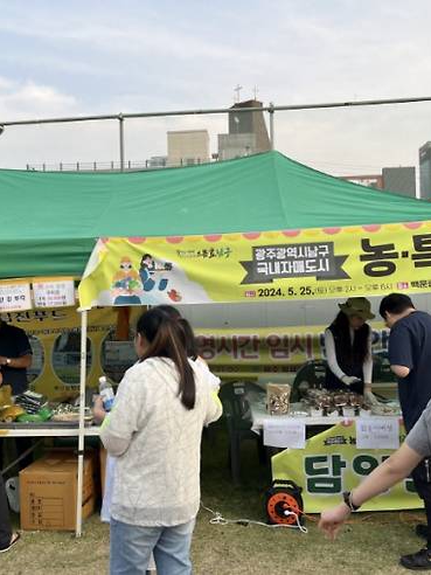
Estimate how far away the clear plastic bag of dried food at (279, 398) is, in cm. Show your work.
Opposite edges: (278, 383), (278, 414)
Physical size ≈ 25.1 cm
Size in pixels = 414 - 383 = 31 px
Focal length ≈ 600 px
Distance = focal length × physical size / size in pixels = 600 × 25.1 / 31 = 485.8 cm
